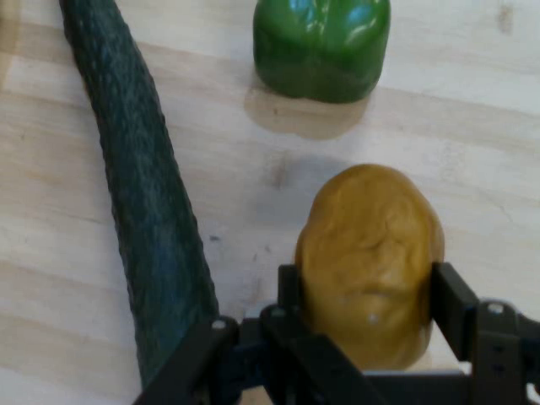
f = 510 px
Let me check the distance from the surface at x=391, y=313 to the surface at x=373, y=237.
I get 2.5 centimeters.
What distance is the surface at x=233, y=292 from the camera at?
Roughly 25.4 centimeters.
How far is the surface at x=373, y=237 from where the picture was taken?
Depth: 16.7 centimeters.
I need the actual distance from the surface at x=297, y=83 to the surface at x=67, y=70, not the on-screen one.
Estimated: 14.2 centimeters.
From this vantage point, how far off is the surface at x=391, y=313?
It's roughly 15.6 centimeters from the lens.
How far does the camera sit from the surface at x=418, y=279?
16.3 centimeters or so.
